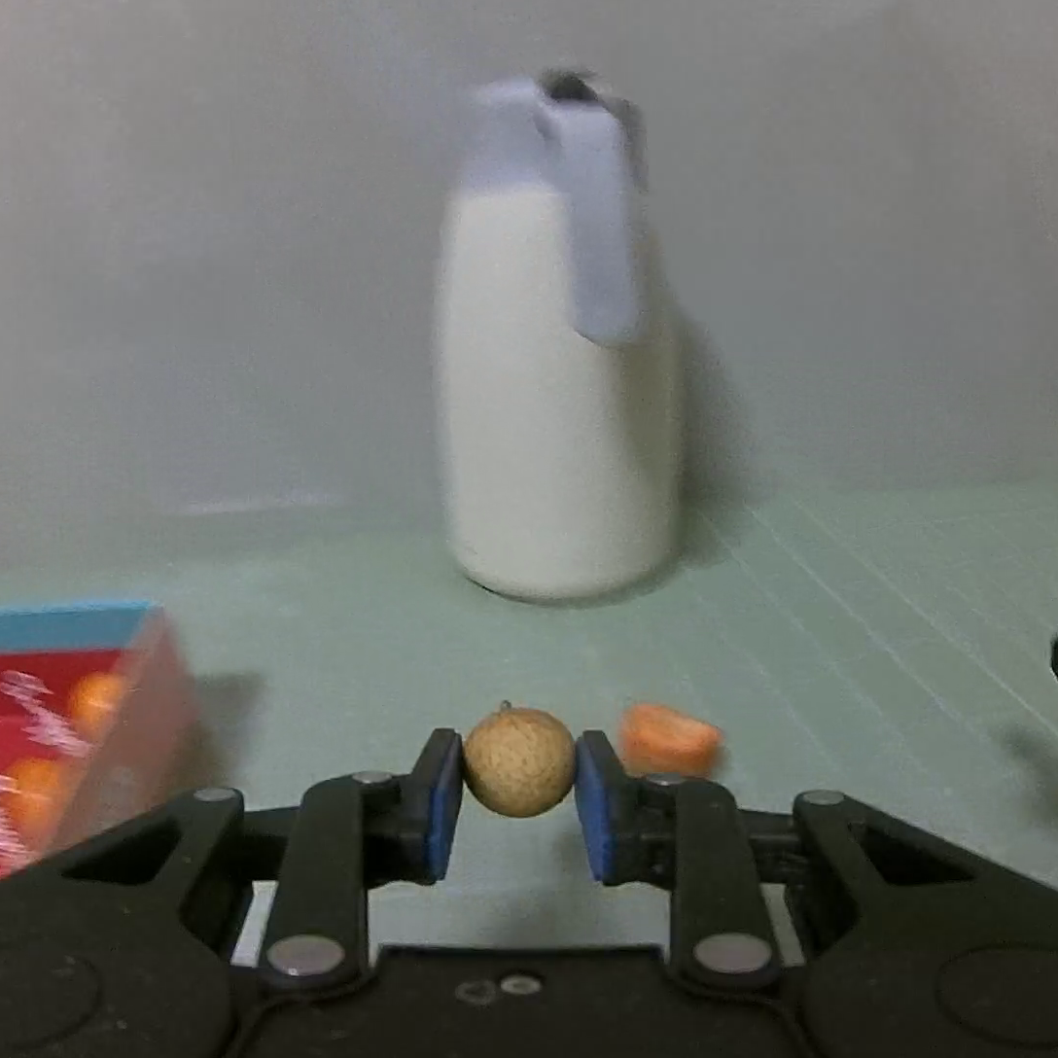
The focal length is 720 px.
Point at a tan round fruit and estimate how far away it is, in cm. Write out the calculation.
Pixel: (520, 760)
Edges: (519, 707), (519, 817)
Span in the image = 817 − 707 = 110 px
Physical span ≈ 2.2 cm
Distance = focal length × physical span / span in the image = 720 × 2.2 / 110 = 14.4 cm
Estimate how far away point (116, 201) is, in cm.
40.0
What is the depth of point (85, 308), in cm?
42.7
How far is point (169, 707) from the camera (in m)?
0.259
